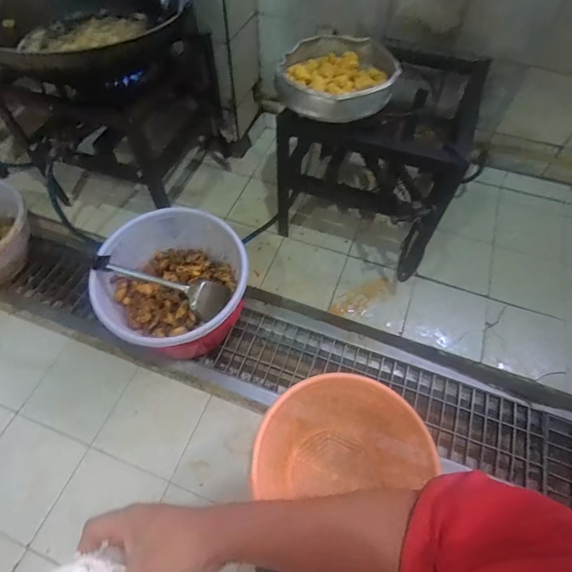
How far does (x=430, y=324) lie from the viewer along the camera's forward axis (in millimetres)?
1522

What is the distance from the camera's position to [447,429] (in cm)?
140.0

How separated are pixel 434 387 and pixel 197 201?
4.632 ft

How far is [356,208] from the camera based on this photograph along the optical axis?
5.889 ft

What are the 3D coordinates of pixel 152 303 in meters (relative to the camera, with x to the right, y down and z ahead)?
(-0.476, 0.064, 1.356)

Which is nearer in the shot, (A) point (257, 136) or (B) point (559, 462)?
(B) point (559, 462)

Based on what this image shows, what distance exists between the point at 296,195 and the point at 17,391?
4.652ft

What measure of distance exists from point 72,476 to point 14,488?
175mm

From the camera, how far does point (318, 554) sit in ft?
1.087

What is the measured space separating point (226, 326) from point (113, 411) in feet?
1.685

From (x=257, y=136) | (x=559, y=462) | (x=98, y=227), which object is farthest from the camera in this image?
(x=257, y=136)

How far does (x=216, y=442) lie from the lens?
131.1 cm

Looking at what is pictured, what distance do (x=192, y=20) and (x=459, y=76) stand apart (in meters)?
1.075

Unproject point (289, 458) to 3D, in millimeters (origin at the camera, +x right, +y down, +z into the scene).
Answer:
(10, 574, 1268)

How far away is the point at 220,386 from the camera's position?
4.766 ft

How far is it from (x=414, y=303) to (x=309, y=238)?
534 millimetres

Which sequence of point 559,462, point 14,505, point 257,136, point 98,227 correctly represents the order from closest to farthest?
point 14,505, point 559,462, point 98,227, point 257,136

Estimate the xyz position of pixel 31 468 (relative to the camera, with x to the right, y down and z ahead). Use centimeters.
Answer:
(-85.7, 61.3, 128.0)

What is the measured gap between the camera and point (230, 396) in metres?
1.414

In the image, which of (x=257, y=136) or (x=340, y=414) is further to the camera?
(x=257, y=136)

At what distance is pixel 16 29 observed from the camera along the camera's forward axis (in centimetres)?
140.0

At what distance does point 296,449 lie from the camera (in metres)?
1.289

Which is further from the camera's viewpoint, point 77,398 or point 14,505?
point 77,398
